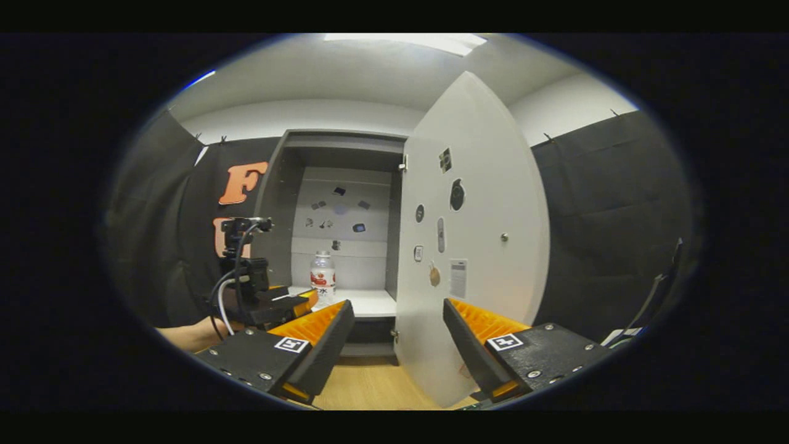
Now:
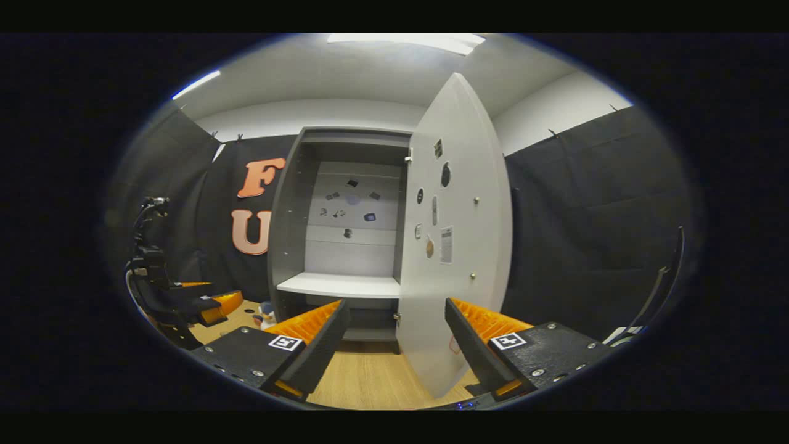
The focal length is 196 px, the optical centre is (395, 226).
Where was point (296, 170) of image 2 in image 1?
[279, 177]
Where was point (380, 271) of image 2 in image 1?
[372, 284]
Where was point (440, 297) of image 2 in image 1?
hidden
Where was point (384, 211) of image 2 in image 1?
[374, 222]
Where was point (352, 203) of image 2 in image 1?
[340, 213]
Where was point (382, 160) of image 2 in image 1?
[371, 165]
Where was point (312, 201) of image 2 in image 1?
[297, 210]
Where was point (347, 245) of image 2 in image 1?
[336, 258]
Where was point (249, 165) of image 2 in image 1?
[231, 170]
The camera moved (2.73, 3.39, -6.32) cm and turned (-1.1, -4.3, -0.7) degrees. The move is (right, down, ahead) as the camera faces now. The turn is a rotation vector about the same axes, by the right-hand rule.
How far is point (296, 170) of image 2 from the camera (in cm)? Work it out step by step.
Match in image 1: (279, 177)
Lens distortion: too large to triangulate
Estimated depth: about 55.6 cm
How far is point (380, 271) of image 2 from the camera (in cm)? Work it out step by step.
Match in image 1: (372, 284)
Lens distortion: too large to triangulate
Estimated depth: about 81.1 cm
